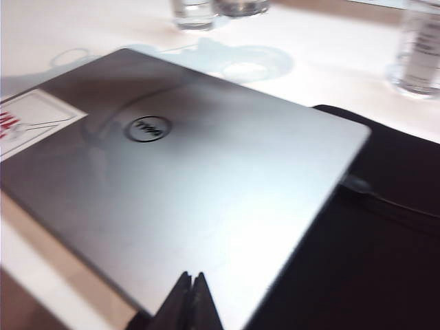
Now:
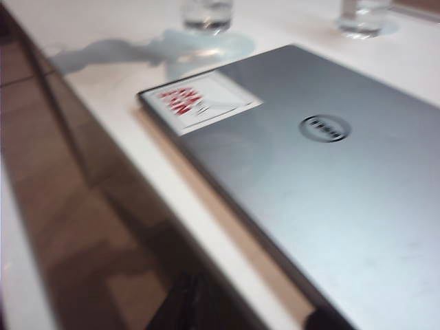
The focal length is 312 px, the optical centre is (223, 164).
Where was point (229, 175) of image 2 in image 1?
[43, 198]
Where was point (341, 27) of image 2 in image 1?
[178, 24]
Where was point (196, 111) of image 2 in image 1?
[14, 135]
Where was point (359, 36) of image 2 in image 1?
[198, 32]
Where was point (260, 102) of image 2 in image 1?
[84, 114]
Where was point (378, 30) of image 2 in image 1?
[210, 24]
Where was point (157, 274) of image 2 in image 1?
hidden
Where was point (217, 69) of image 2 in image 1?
[41, 86]
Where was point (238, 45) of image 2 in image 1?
[75, 55]
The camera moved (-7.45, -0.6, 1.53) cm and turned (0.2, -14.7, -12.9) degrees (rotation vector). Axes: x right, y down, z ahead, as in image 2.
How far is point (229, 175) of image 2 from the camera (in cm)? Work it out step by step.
Match in image 1: (43, 198)
Lens distortion: small
Without the rotation = (43, 198) rotated by (-0.2, 14.7, 12.9) degrees = (134, 167)
Shift in x = 134 - 229 = -95 px
Pixels from centre = 134 - 223 = -89 px
Depth = (focal length * move right - pixels from centre * move ahead) / shift = (312 * (-7.45) - (-89) * 1.53) / (-95) = (-2324.4 - (-136.17)) / (-95) = -2188.23 / (-95) = 23.0 cm
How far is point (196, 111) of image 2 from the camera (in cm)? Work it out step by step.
Match in image 1: (14, 135)
Lens distortion: small
Without the rotation = (14, 135) rotated by (-0.2, 14.7, 12.9) degrees = (124, 107)
Shift in x = 124 - 196 = -72 px
Pixels from centre = 124 - 223 = -99 px
Depth = (focal length * move right - pixels from centre * move ahead) / shift = (312 * (-7.45) - (-99) * 1.53) / (-72) = (-2324.4 - (-151.47)) / (-72) = -2172.93 / (-72) = 30.2 cm
